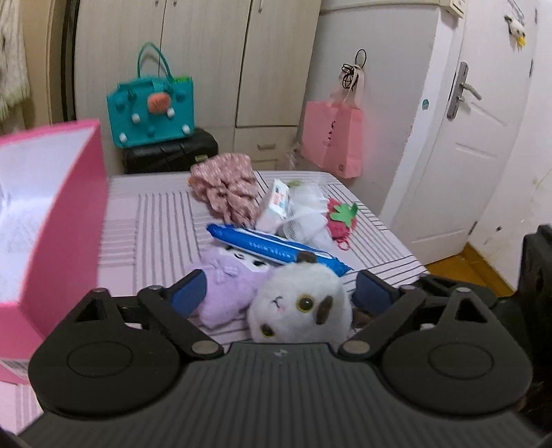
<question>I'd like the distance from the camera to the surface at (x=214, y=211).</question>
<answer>around 32.7 cm</answer>
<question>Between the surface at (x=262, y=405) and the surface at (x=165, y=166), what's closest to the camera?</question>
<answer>the surface at (x=262, y=405)</answer>
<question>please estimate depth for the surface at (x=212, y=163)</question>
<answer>around 30.8 cm</answer>
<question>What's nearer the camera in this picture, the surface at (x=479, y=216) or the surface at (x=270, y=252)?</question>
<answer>the surface at (x=270, y=252)</answer>
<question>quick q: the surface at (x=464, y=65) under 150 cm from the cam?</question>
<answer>yes</answer>
